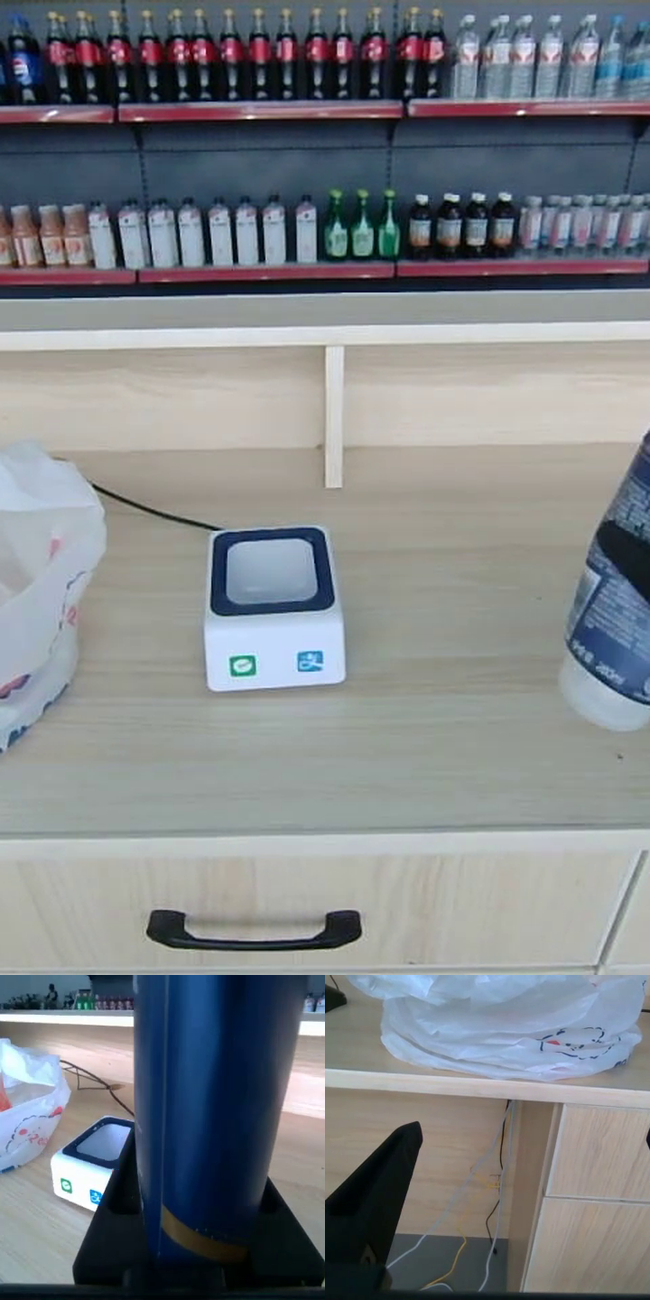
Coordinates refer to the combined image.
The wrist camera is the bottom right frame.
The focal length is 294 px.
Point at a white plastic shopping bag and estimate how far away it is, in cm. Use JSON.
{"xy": [507, 1020], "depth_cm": 23.2}
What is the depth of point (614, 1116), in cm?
29.4
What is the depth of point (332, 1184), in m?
1.027
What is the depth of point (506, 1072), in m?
0.266
